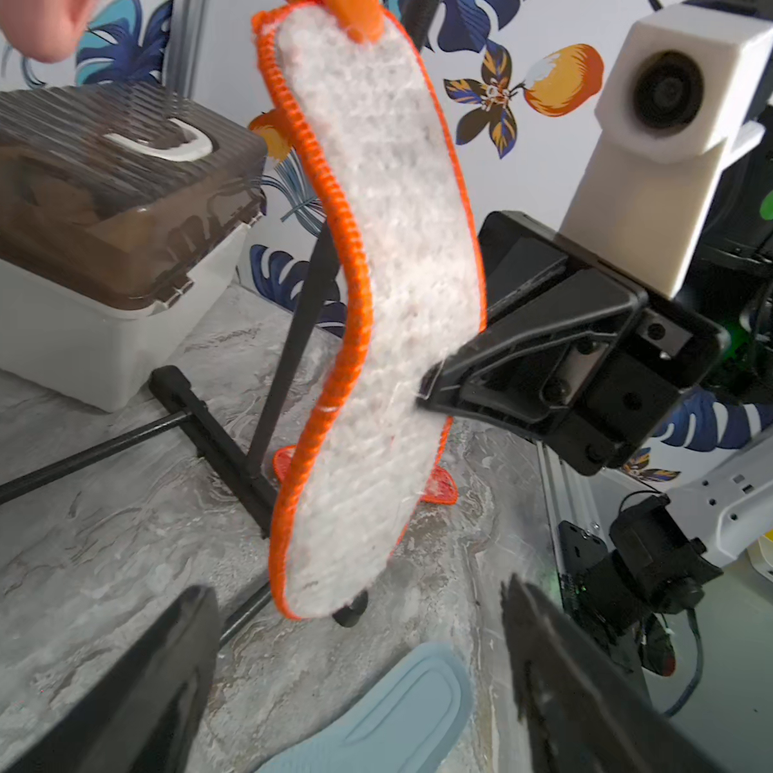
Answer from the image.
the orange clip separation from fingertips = 13.2 cm
